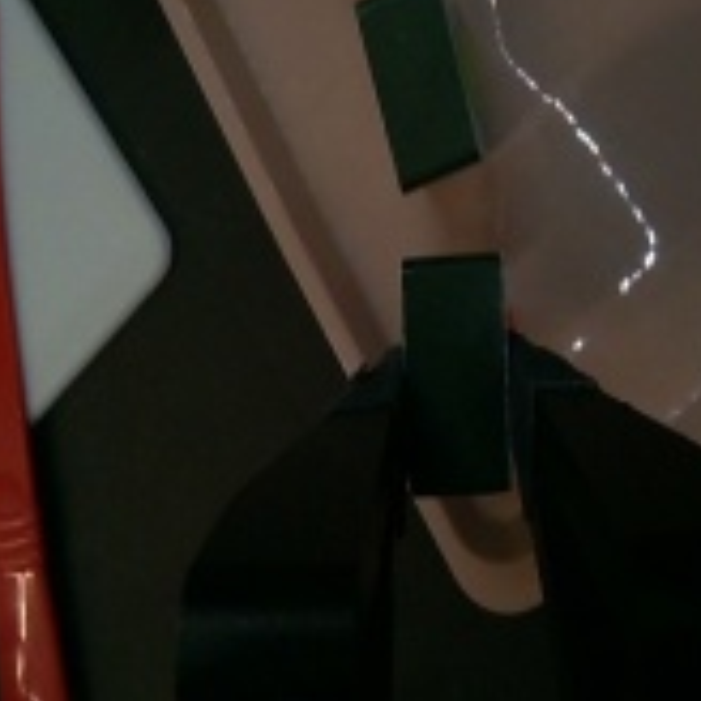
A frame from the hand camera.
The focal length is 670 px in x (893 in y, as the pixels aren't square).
What's the distance from my viewpoint to pixel <164, 237>?
Roughly 21.5 cm from the viewpoint.
Find the distance between pixel <673, 403> and the camera.
18.8 cm from the camera.
In this picture, how far from the camera is the pink tray at pixel <686, 57>?
Approximately 17.4 cm.
Depth estimate for pixel <113, 493>, please.
I'd estimate 23.3 cm.
Range to pixel <544, 553>?
11.5 cm from the camera.
